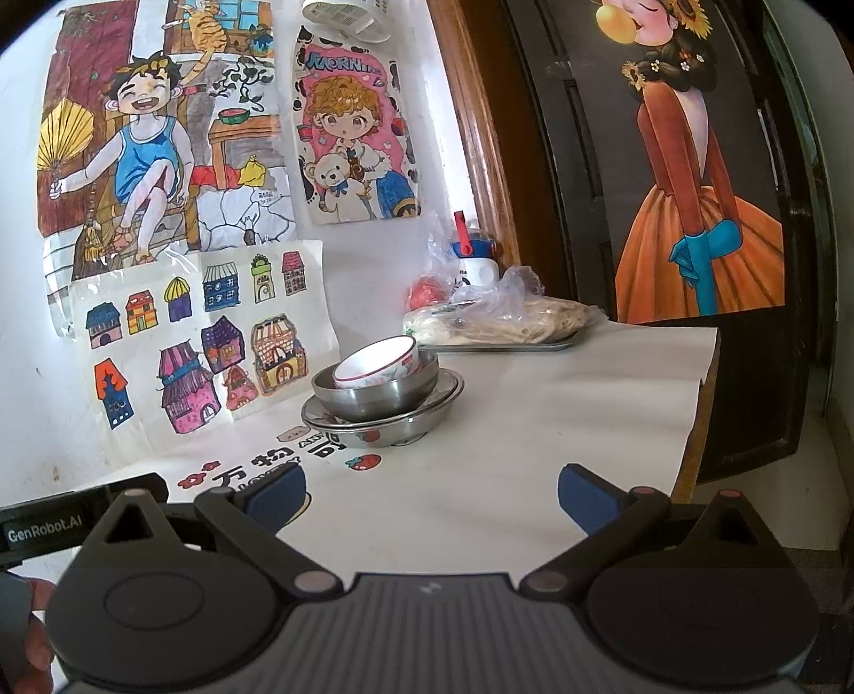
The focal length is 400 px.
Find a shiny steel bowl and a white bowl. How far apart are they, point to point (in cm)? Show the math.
Shiny steel bowl: pixel (372, 403), depth: about 35.0 cm
White bowl: pixel (387, 360), depth: about 38.2 cm
Gap in the image plane: about 4.1 cm
Depth gap = 38.2 - 35.0 = 3.2 cm
Total distance = sqrt(gap in the image plane^2 + depth gap^2) = sqrt(4.1^2 + 3.2^2) = 5.2 cm
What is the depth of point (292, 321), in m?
0.56
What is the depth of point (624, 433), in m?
0.28
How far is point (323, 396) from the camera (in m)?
0.36
